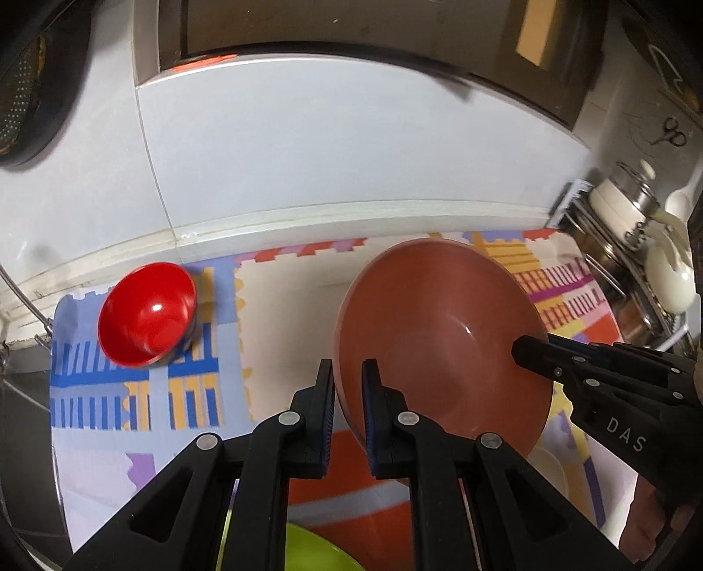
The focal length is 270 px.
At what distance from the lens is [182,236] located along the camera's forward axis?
0.280m

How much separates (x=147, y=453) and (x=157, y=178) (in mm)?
277

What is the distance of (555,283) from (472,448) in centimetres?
47.6

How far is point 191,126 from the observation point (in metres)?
0.185

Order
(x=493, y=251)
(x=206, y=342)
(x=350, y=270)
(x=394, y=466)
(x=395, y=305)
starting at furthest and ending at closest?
(x=493, y=251) → (x=350, y=270) → (x=206, y=342) → (x=395, y=305) → (x=394, y=466)

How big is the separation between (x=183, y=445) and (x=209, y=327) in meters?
0.129

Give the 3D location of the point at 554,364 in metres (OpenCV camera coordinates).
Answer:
(0.099, 0.032, 0.100)

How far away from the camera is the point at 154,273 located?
9.05 inches

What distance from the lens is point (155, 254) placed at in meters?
0.268

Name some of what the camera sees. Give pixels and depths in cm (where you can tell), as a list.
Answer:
- bench (281, 352): 26.0 cm
- red bowl (147, 314): 23.4 cm
- rack (607, 233)
- pink bowl (440, 347): 14.9 cm

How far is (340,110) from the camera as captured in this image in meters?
0.224

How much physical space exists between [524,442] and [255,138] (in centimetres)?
31.5

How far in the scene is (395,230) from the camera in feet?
1.197

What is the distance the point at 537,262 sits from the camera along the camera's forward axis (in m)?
0.412

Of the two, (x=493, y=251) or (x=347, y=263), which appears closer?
(x=347, y=263)

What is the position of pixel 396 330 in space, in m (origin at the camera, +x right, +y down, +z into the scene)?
(0.026, 0.017, 0.145)

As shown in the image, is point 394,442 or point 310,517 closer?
point 394,442

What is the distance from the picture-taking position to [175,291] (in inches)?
9.45
